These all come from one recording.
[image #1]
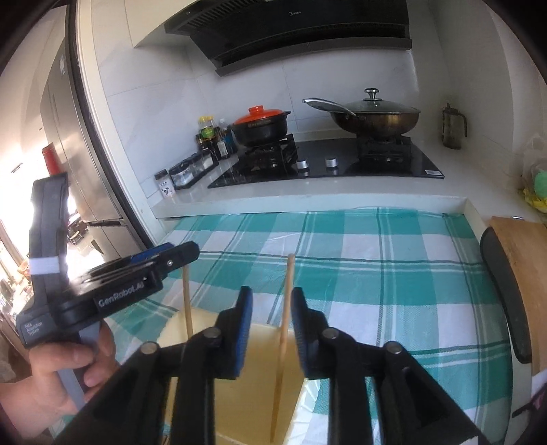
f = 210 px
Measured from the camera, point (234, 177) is 27.7 in away.
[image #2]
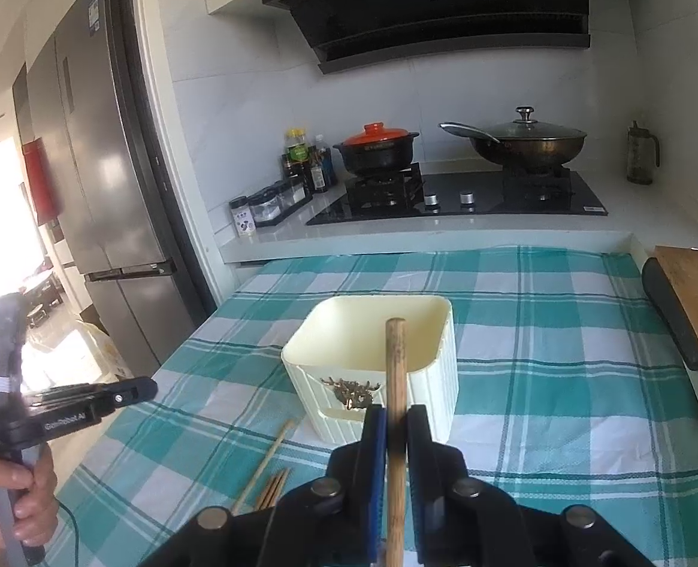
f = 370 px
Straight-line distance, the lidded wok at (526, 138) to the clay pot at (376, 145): 15.4 in.
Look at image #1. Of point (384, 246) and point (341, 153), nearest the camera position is point (384, 246).
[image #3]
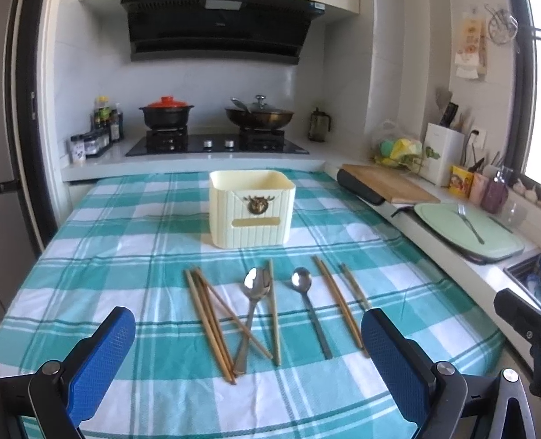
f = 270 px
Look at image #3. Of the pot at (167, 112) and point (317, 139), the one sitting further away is point (317, 139).
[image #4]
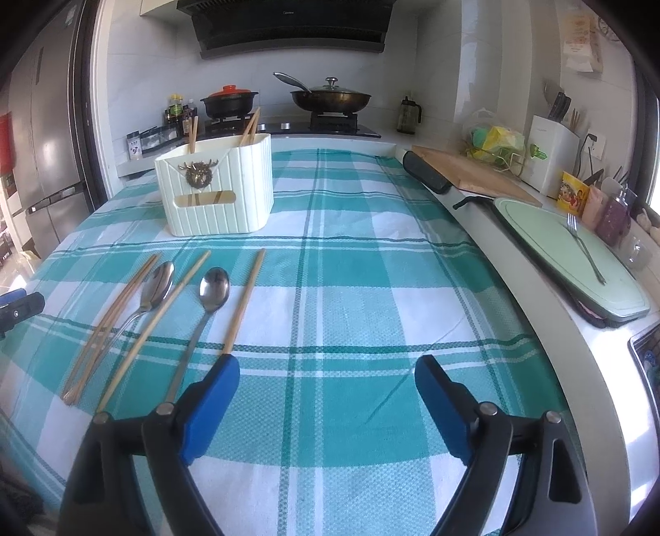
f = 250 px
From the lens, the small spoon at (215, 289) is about 9.1 in away.
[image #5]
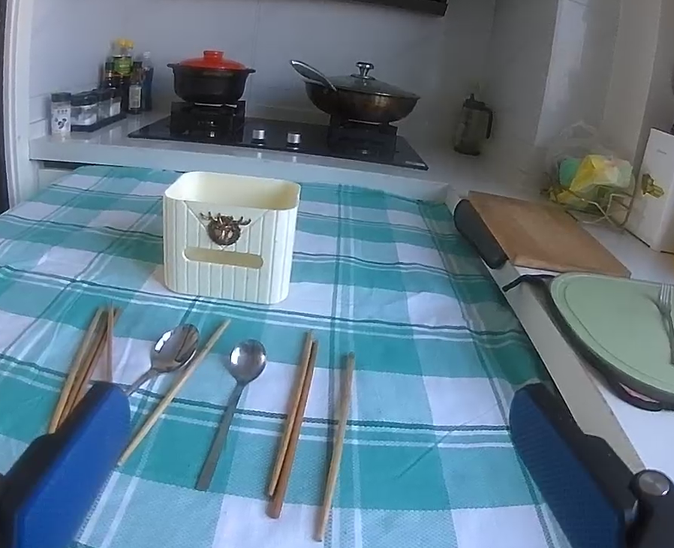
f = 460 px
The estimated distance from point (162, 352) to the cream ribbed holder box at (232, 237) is 6.2 in.
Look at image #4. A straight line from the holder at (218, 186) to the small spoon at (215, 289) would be 5.8 in long.
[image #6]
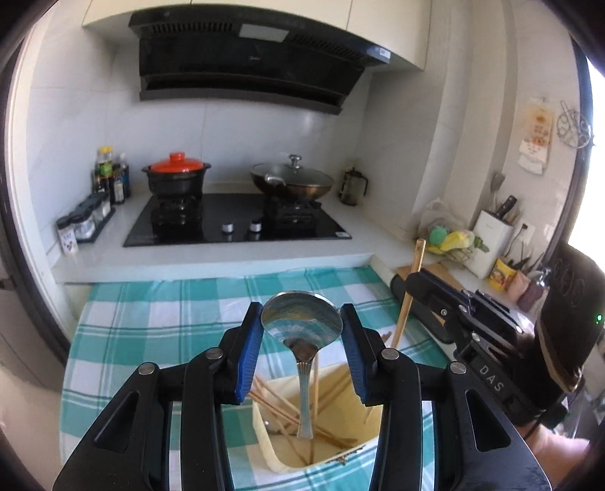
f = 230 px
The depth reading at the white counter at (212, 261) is 22.3 in.
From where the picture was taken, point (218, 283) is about 22.5 in away.
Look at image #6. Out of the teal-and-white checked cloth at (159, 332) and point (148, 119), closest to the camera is the teal-and-white checked cloth at (159, 332).
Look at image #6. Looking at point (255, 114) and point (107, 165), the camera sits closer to point (107, 165).
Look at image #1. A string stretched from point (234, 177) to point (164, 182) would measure 11.2 in.
